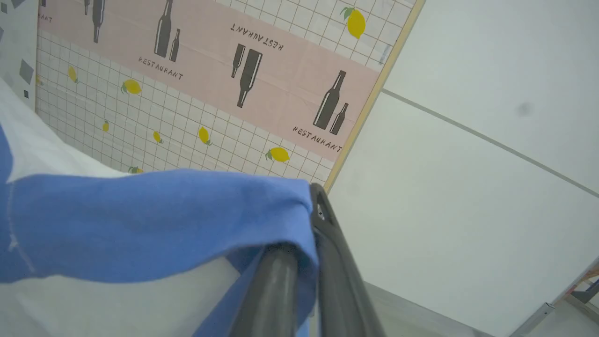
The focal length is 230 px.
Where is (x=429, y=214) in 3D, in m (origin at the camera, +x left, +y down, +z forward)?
(-0.511, 0.181, 0.903)

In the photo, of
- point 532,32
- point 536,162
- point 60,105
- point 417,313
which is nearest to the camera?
point 532,32

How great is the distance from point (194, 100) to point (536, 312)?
5.498 ft

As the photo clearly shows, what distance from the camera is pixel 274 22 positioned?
2.189ft

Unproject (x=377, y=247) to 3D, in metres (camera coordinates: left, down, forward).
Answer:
(-0.336, 0.344, 0.993)

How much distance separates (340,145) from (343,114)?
0.10m

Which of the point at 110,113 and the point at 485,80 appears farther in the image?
the point at 110,113

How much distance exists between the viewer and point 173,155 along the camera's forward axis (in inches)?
34.30

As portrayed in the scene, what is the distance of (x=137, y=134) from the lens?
873 mm

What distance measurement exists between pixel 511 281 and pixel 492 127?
27.26 inches

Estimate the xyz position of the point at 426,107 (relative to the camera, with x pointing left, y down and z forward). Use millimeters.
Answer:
(-421, -203, 762)

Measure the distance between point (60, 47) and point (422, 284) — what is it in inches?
69.43

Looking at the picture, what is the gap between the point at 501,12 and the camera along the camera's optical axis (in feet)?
2.08

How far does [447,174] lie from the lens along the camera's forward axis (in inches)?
32.92

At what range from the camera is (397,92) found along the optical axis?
0.76 metres

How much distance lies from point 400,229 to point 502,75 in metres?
0.63

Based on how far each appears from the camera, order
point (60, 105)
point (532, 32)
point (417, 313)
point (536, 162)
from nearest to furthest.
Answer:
point (532, 32)
point (536, 162)
point (60, 105)
point (417, 313)

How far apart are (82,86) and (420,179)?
134.7 centimetres

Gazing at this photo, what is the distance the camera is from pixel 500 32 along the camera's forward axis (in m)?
0.65

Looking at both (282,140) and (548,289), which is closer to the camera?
(282,140)

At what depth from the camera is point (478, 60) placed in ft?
2.25

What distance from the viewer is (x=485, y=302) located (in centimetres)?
98.8
